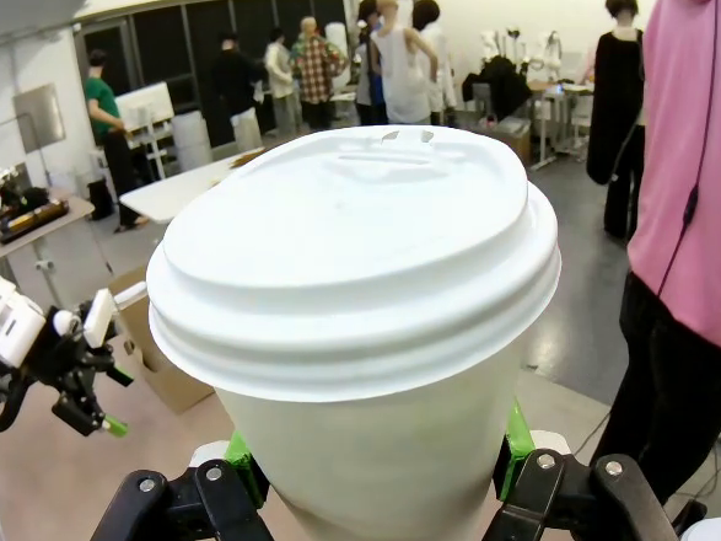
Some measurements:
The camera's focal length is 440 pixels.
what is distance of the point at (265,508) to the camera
50.0 centimeters
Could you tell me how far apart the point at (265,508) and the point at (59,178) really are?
597.7 centimeters
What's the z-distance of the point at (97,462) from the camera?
56.6 centimeters
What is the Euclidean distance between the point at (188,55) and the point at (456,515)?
669.6 centimeters
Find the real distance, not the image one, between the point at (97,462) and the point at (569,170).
456.1 centimeters
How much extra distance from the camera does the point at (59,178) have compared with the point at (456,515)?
474.6 centimeters
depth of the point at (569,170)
413.0 centimeters
